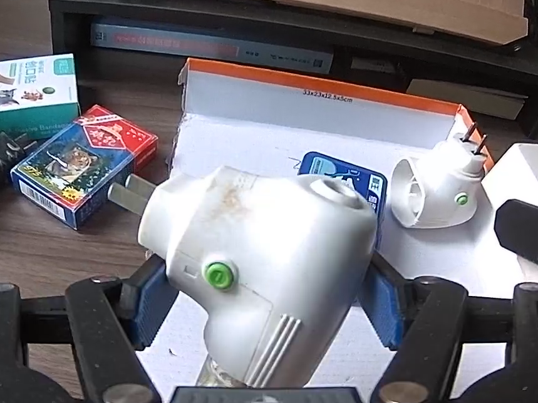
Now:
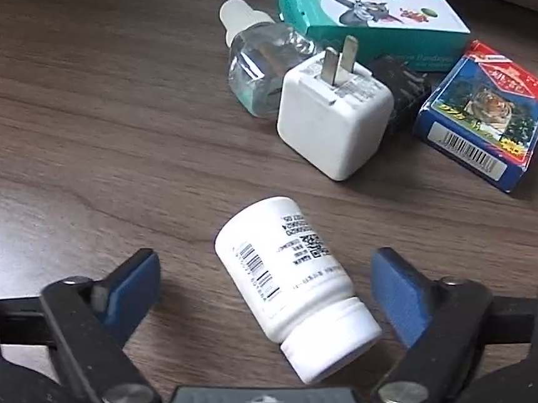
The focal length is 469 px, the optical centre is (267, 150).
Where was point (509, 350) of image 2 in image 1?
[39, 349]
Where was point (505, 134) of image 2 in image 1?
[71, 184]
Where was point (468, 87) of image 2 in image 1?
[59, 148]
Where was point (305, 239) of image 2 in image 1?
out of view
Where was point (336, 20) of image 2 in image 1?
out of view
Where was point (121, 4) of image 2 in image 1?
out of view
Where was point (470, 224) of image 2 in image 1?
[33, 256]
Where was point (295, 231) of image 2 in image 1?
out of view
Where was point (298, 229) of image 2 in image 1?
out of view
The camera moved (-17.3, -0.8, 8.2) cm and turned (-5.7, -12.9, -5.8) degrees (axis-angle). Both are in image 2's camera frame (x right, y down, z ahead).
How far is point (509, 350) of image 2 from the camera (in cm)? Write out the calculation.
In image 1: (39, 349)
Lens distortion: too large to triangulate
Depth by eye ≈ 15.5 cm
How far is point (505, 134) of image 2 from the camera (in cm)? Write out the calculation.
In image 1: (71, 184)
Lens distortion: too large to triangulate
Depth by eye ≈ 20.8 cm
